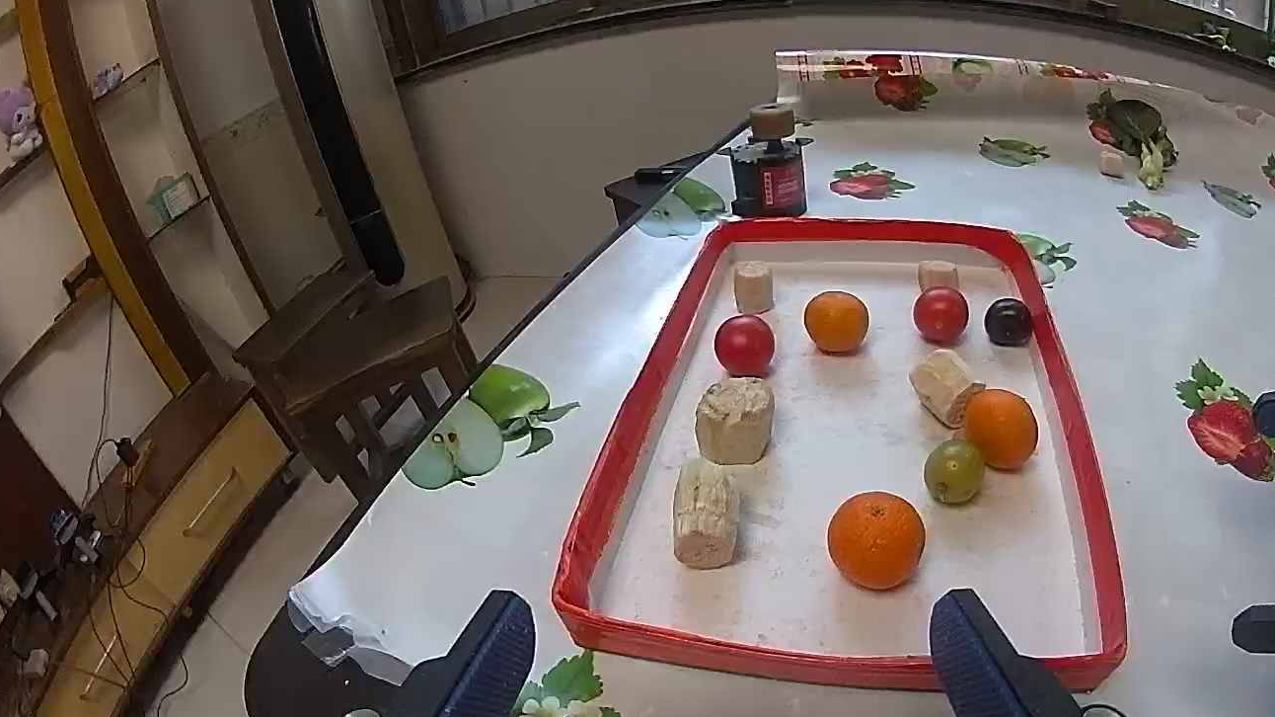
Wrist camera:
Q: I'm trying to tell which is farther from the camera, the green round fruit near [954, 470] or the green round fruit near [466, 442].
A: The green round fruit near [466, 442]
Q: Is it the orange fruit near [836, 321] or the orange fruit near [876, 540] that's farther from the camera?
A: The orange fruit near [836, 321]
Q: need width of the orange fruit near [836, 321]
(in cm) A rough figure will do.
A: Roughly 3 centimetres
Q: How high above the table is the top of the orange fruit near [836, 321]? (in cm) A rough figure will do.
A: Roughly 3 centimetres
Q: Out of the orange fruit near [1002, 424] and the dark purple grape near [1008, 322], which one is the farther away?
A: The dark purple grape
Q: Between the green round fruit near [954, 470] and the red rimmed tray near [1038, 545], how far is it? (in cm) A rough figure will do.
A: Roughly 5 centimetres
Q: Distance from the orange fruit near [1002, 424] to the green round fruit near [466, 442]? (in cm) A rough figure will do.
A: Roughly 26 centimetres
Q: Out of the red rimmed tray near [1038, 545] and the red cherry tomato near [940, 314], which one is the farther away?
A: The red cherry tomato
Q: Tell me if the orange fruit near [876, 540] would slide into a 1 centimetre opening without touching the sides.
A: No
